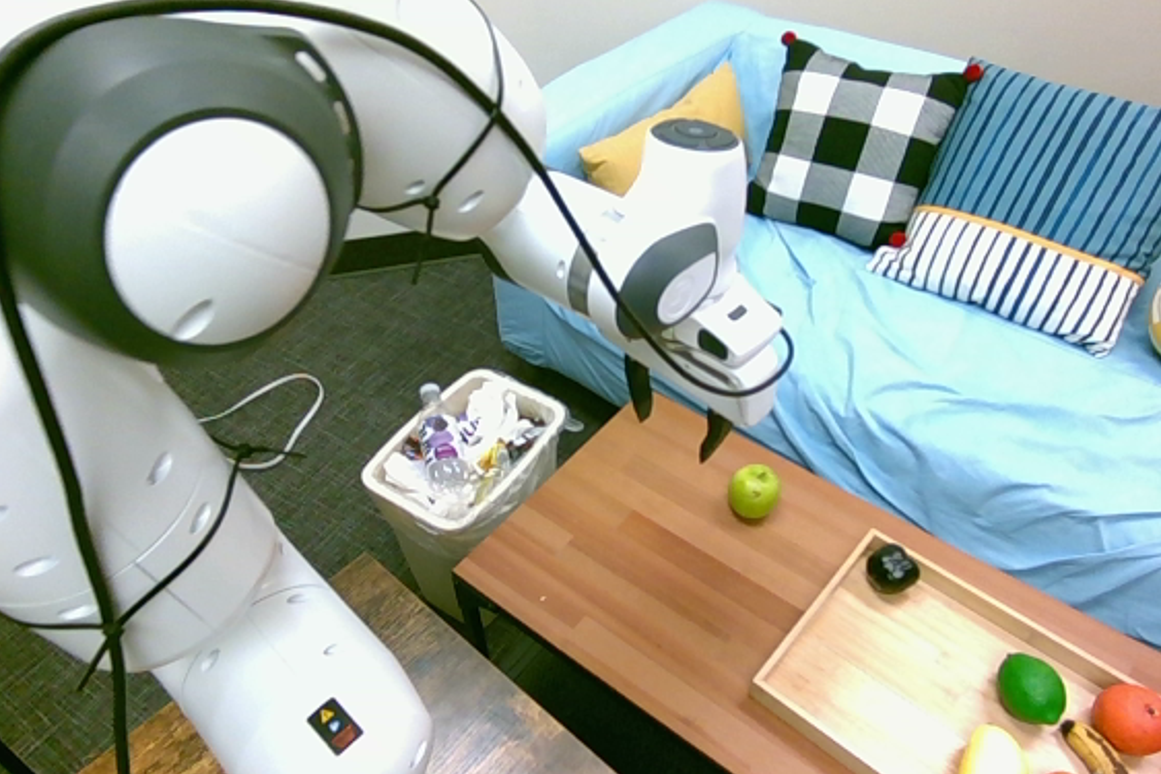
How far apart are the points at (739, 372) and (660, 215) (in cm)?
17.4
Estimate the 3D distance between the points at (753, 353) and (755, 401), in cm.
4.7
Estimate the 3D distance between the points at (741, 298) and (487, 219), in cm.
33.4
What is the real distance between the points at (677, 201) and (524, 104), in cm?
22.3
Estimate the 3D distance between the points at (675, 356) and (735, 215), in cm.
16.4
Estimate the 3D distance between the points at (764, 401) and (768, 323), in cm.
7.9
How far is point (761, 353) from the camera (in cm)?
71.7
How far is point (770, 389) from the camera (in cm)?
74.4
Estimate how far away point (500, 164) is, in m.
0.41
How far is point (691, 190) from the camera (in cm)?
61.0
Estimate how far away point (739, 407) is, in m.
0.75
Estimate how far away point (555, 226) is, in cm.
62.1
